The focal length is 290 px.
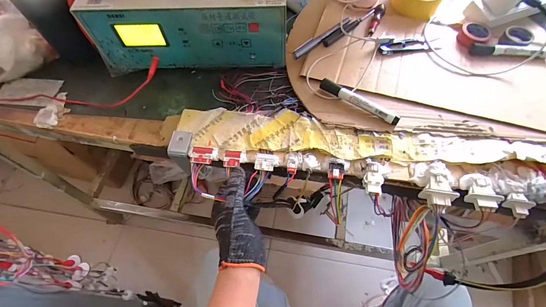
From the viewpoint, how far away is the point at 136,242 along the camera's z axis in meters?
1.17

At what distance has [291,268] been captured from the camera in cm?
109.3

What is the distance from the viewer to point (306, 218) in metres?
1.07

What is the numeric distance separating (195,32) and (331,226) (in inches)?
31.33

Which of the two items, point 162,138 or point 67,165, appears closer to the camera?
point 162,138

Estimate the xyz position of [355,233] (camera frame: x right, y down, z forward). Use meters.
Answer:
(0.336, 0.328, 1.172)

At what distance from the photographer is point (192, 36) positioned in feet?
1.50

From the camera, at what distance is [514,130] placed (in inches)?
16.75

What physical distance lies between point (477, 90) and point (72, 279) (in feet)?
2.75

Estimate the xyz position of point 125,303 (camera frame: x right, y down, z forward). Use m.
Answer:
(-0.307, 0.313, 0.598)

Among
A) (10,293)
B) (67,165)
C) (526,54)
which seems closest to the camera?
(10,293)

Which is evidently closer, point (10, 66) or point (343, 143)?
point (343, 143)

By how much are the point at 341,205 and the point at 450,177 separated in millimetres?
594

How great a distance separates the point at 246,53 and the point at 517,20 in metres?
0.53

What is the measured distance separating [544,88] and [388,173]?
0.983ft

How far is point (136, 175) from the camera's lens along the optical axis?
1272mm

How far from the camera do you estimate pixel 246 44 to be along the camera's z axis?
47.1cm

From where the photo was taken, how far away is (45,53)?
21.12 inches

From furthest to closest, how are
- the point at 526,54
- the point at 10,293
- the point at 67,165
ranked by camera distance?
the point at 67,165, the point at 526,54, the point at 10,293

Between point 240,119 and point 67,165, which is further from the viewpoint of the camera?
point 67,165

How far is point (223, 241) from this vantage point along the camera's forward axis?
14.37 inches

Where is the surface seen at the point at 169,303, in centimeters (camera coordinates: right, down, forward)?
(-29.8, 43.4, 82.9)

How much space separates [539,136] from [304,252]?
0.84m
